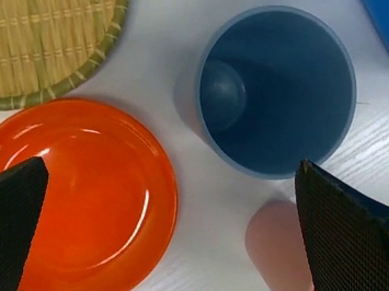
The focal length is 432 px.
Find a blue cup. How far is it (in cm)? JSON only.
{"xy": [275, 92], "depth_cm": 29.6}
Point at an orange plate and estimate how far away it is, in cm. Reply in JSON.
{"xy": [84, 201], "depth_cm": 31.3}
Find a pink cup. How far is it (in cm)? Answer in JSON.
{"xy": [286, 273], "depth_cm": 25.5}
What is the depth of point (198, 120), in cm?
20.9
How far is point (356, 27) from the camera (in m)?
0.363
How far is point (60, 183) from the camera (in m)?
0.309
